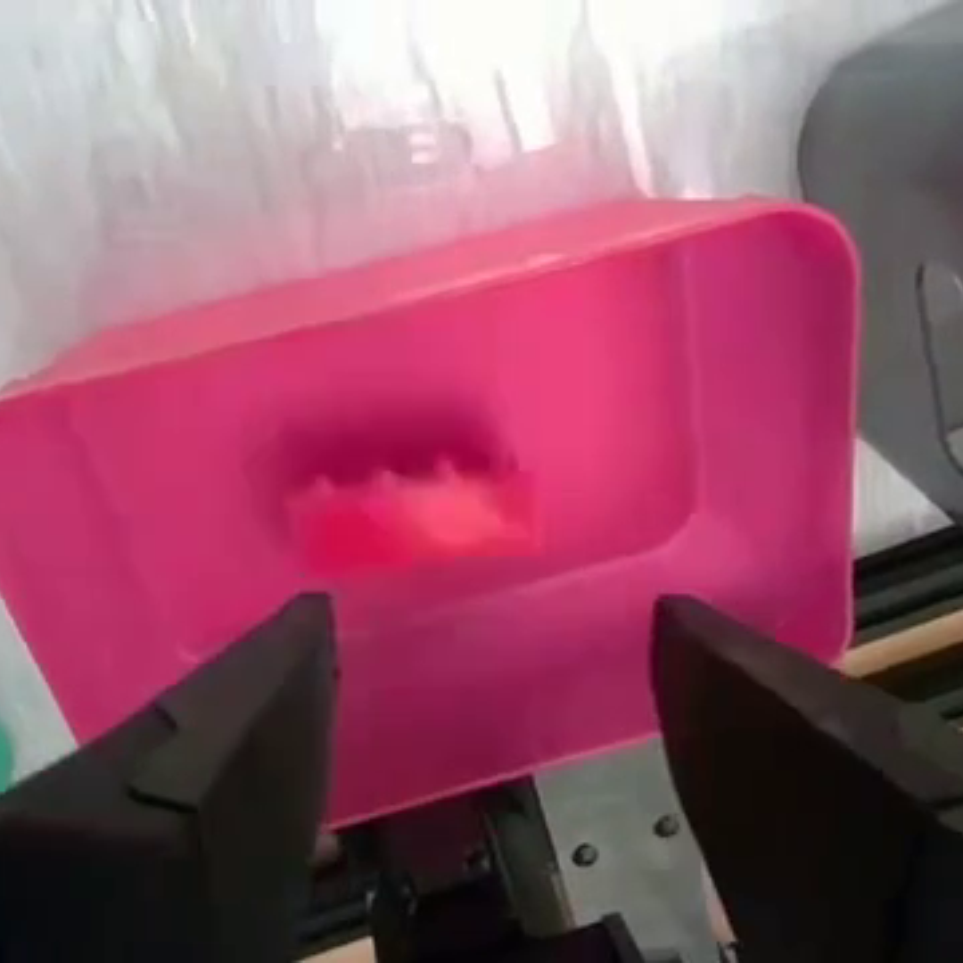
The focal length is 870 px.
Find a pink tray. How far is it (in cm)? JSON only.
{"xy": [680, 573], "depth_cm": 27.5}
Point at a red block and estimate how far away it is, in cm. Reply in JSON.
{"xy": [399, 509], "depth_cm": 22.6}
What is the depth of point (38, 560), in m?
0.191
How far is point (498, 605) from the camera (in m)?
0.276
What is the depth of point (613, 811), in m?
0.299
